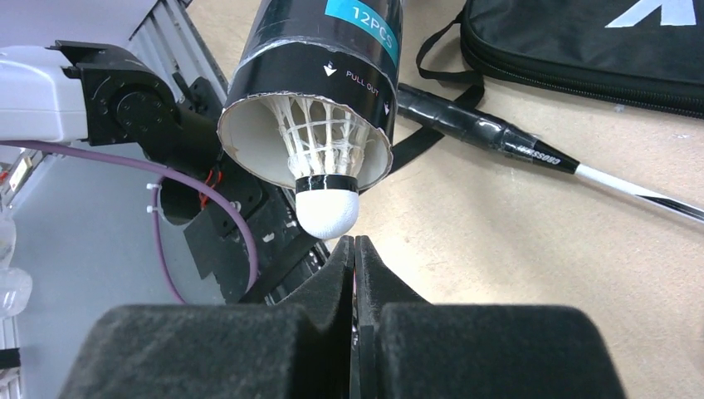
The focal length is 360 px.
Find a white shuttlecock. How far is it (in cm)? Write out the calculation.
Pixel: (324, 132)
Endpoints: (291, 170), (364, 151)
Size in the image = sqrt((364 - 291)^2 + (170 - 151)^2) = 75 px
Actual size ≈ 2.9 cm
Depth = focal length * actual size / size in the image = 360 * 2.9 / 75 = 13.9 cm
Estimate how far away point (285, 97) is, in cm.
12.4
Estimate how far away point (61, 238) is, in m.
0.54
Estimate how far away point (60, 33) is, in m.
0.49
